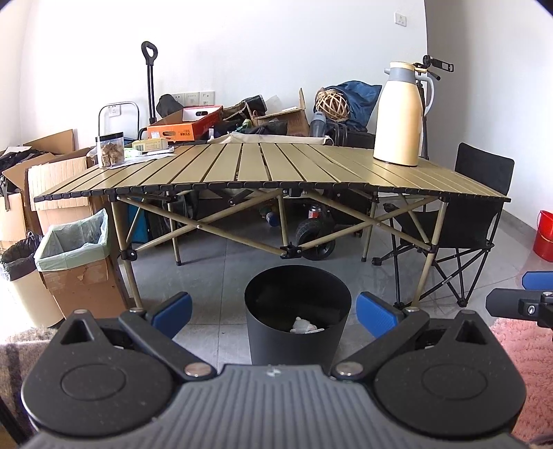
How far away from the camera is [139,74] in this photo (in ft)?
3.863

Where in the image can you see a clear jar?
(111,150)

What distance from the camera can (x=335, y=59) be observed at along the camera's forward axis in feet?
4.152

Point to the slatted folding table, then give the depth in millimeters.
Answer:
(270, 169), 516 millimeters

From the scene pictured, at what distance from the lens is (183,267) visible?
105.6 centimetres

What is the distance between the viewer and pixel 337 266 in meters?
1.092

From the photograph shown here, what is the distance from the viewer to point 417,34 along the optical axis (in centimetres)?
119.3

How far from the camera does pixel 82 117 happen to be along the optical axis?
47.50 inches

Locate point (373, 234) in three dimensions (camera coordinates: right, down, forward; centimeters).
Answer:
(54.7, 1.9, 137.4)

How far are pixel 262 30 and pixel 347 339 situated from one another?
1.578m

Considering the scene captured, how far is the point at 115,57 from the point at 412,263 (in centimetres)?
205.2

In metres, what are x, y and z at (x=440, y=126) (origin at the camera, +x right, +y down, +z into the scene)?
(1.605, -1.013, 1.988)

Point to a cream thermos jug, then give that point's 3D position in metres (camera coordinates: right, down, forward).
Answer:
(401, 114), at (0.354, -0.328, 0.612)

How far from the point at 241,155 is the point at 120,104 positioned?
1174mm

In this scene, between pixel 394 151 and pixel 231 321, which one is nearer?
pixel 394 151

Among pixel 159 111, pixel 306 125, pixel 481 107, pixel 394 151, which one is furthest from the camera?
pixel 481 107

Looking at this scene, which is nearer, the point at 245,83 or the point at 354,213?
the point at 354,213

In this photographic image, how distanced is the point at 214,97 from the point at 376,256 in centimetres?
123.1

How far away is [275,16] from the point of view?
1119 mm

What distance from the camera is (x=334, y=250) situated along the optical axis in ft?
4.009
